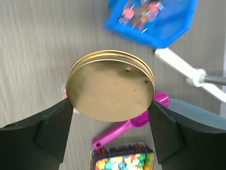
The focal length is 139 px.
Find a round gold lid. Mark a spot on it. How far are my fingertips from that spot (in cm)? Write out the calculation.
Where the fingertips would meet: at (110, 101), depth ~ 14.9 cm
Round gold lid: at (110, 83), depth ~ 11.8 cm
Ahead = object depth - fingertip depth = 11.8 - 14.9 = -3.1 cm
Right of the fingertips ~ 0.0 cm
Down from the fingertips ~ -1.9 cm
Total distance = sqrt(ahead**2 + right**2 + down**2) = sqrt((-3.1)**2 + 0.0**2 + (-1.9)**2) = 3.6 cm
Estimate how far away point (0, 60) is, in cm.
26.5
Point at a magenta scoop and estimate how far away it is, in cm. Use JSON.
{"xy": [124, 129], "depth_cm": 34.5}
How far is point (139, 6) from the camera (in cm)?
34.0
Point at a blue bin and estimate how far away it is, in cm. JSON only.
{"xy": [166, 27], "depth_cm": 32.5}
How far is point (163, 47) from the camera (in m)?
0.33
